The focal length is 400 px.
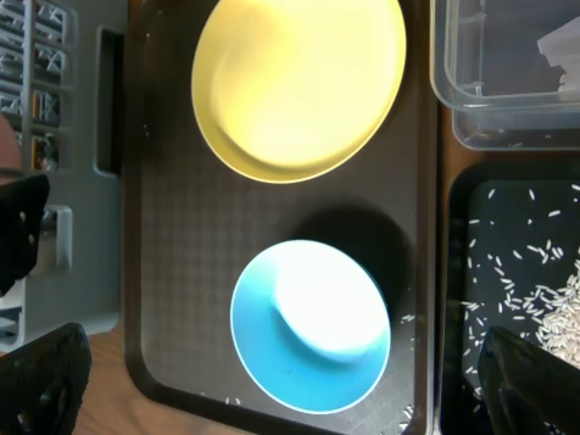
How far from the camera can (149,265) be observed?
15.79 inches

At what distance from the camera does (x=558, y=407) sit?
7.0 cm

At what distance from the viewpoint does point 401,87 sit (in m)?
0.291

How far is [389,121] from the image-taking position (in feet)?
0.968

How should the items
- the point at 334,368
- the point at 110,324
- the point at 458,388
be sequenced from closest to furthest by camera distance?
1. the point at 458,388
2. the point at 334,368
3. the point at 110,324

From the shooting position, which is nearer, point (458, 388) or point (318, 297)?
point (458, 388)

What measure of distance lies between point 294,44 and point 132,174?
211mm

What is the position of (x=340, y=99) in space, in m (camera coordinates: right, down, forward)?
(0.040, -0.093, 0.310)

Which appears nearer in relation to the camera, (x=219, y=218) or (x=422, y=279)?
(x=422, y=279)

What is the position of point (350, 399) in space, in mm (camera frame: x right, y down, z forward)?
(41, 125, 273)

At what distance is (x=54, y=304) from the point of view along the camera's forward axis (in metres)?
0.360

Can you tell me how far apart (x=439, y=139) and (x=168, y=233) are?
10.24 inches

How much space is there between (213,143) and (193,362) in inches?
8.25

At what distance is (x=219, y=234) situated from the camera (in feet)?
1.191

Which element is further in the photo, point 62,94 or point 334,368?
point 62,94

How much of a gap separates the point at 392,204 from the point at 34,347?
25.3cm

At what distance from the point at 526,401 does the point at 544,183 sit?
217mm

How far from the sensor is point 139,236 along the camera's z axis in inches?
16.00

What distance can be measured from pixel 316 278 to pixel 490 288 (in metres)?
0.124

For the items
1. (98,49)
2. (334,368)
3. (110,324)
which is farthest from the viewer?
(110,324)

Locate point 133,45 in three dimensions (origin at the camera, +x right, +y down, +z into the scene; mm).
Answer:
(-164, -180, 406)

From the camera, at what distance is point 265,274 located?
0.311 m

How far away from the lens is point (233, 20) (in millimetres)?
343
